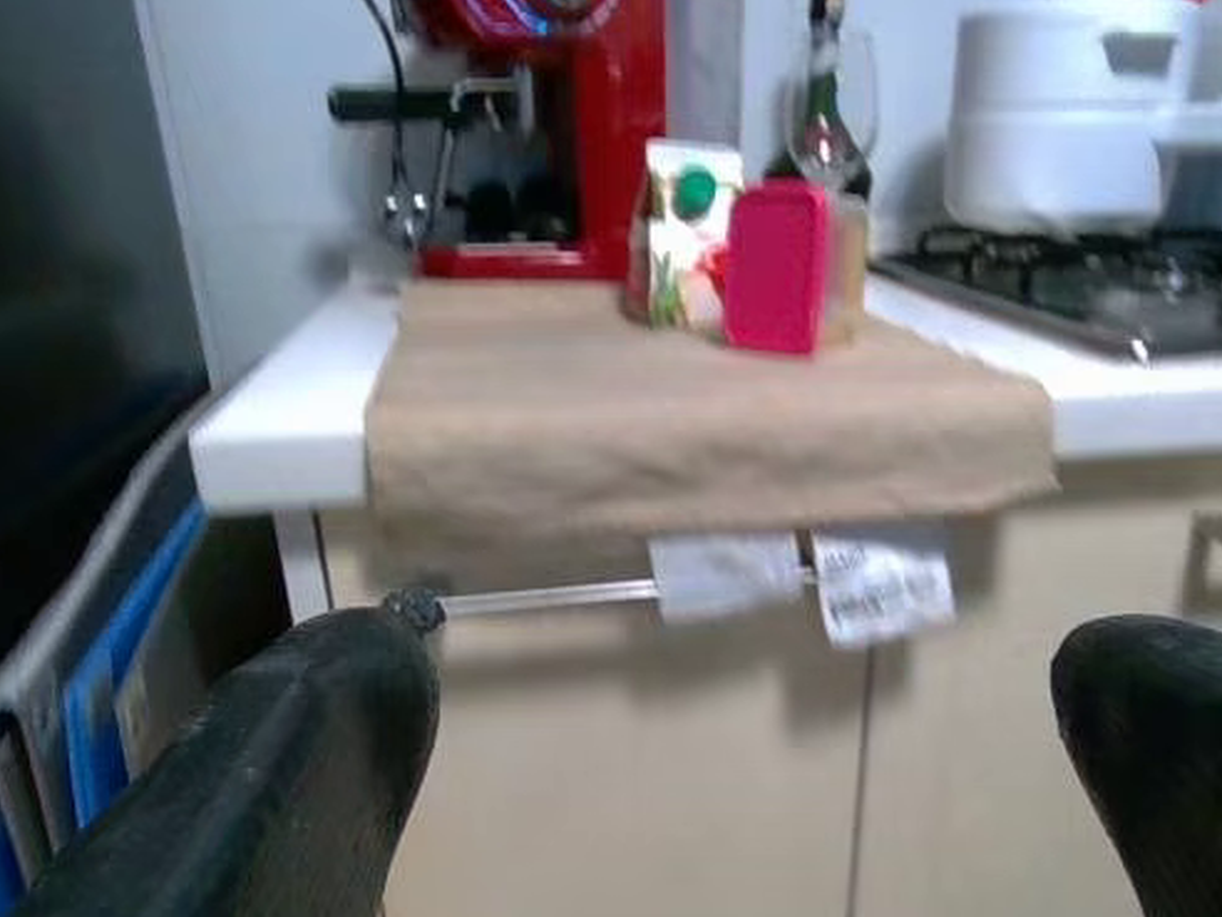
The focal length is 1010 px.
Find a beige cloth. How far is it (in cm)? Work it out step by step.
Pixel: (530, 413)
Endpoints: (368, 412), (1049, 412)
Apparent size = 1049 - 368 = 681 px
Actual size ≈ 32.7 cm
Depth = focal length × actual size / apparent size = 1010 × 32.7 / 681 = 48.5 cm
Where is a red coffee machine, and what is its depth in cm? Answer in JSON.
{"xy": [557, 33], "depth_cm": 72.6}
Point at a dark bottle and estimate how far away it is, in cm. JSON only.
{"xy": [823, 115], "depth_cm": 89.2}
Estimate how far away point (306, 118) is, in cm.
91.5
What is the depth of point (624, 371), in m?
0.550
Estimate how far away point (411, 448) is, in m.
0.452
